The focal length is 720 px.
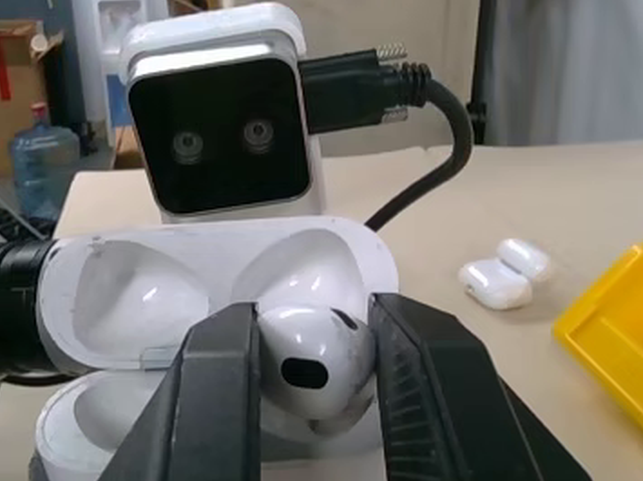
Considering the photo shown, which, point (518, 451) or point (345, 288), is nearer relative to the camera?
point (518, 451)

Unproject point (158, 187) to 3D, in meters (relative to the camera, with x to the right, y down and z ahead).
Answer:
(-0.041, -0.013, 0.180)

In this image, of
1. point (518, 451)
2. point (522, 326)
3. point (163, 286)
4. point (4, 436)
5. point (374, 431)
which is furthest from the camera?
point (522, 326)

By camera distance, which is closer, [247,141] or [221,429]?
[221,429]

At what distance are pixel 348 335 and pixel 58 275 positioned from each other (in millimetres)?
83

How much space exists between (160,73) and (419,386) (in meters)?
0.12

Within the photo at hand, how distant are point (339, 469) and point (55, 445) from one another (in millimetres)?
49

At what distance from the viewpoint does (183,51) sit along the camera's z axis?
170mm

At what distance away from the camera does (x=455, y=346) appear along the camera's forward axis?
0.260ft

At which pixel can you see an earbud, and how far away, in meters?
[314, 353], 0.093 meters

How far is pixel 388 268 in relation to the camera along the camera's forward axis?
12.2 cm

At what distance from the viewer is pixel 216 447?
0.07m

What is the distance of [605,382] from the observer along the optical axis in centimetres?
37.3

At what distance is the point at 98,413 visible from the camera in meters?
0.13

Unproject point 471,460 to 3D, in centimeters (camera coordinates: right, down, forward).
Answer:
(1.3, 2.0, 6.5)

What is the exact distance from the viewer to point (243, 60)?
0.17 meters

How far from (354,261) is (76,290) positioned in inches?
2.48

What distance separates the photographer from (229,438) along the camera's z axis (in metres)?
0.07
